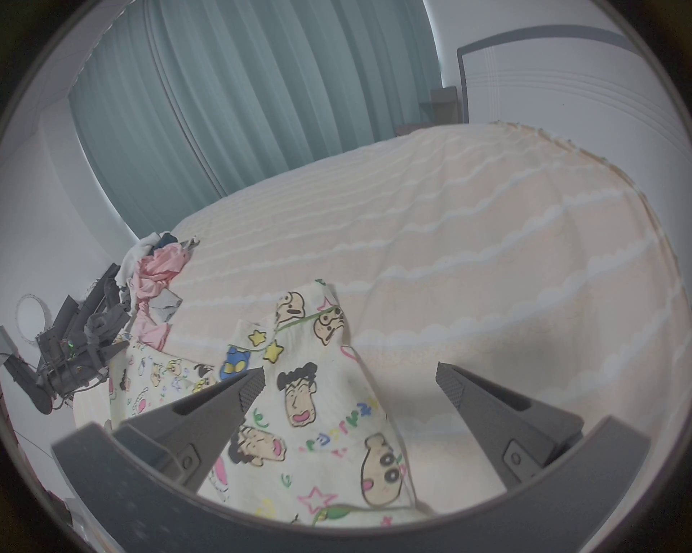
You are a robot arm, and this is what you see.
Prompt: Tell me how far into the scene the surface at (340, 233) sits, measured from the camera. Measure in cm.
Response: 31.9cm

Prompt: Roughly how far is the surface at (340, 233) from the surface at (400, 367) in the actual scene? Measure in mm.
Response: 237mm

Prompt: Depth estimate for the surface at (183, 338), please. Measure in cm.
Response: 25.2cm

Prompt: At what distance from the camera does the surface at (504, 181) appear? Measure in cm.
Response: 19.0cm

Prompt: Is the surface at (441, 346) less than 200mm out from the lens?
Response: yes

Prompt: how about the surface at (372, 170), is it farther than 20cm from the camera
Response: yes

